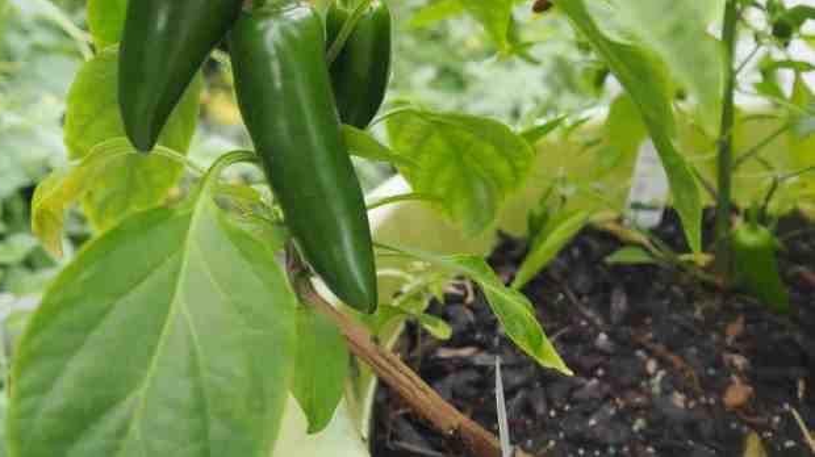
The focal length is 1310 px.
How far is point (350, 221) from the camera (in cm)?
32.6
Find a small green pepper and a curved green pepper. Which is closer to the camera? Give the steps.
Small green pepper: at (360, 63), depth ~ 36.0 cm
Curved green pepper: at (304, 145), depth ~ 32.3 cm
Compare the depths: 32.3 < 36.0
Closer: curved green pepper
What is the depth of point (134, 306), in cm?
30.1
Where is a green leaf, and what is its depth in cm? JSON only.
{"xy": [614, 54], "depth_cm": 31.4}
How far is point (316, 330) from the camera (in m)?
0.351
